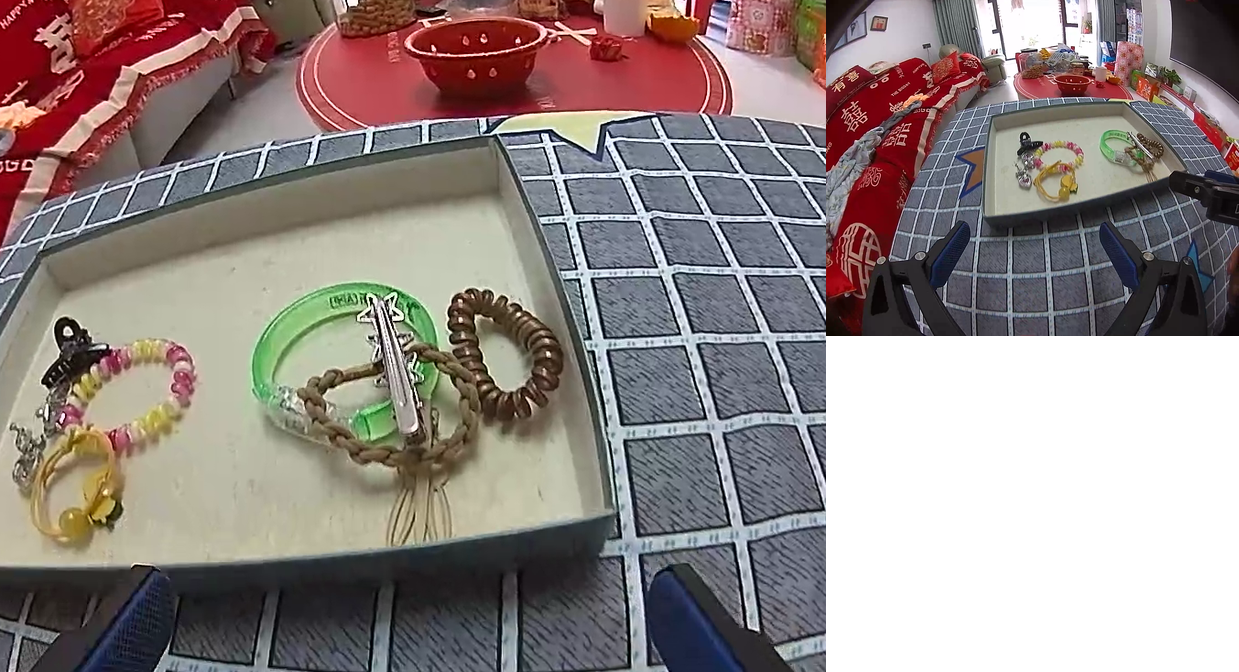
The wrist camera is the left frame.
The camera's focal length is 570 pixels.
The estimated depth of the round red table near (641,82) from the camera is 25.9 inches.
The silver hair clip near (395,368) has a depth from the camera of 7.5 inches.
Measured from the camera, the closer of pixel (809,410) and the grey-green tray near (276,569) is the grey-green tray near (276,569).
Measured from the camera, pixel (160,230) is 11.9 inches away.
